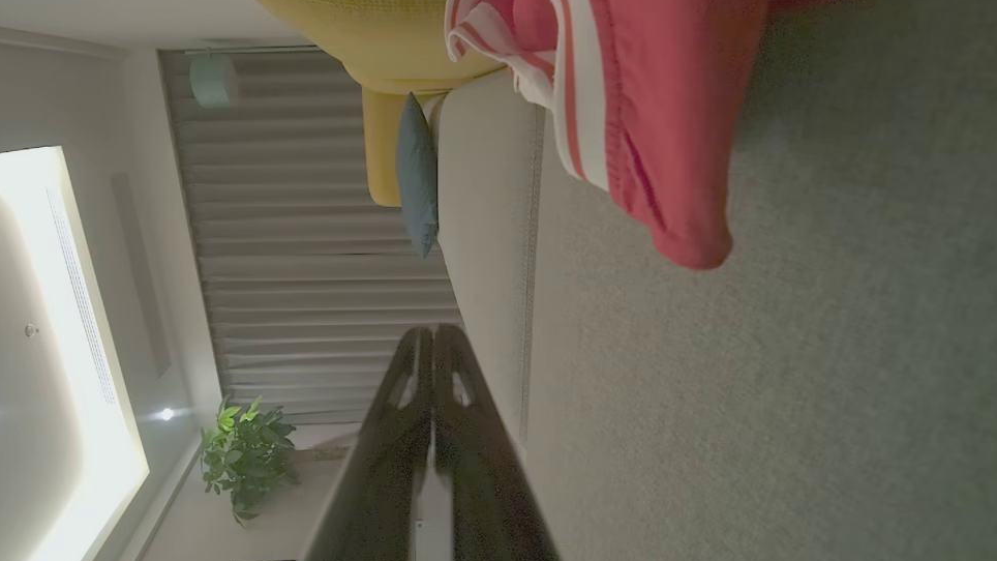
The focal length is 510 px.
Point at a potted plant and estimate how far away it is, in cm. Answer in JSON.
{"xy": [246, 455], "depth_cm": 351.4}
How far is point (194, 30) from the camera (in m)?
2.64
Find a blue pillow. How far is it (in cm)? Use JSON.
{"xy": [416, 155], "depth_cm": 174.9}
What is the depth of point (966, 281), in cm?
10.3
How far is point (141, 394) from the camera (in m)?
3.66
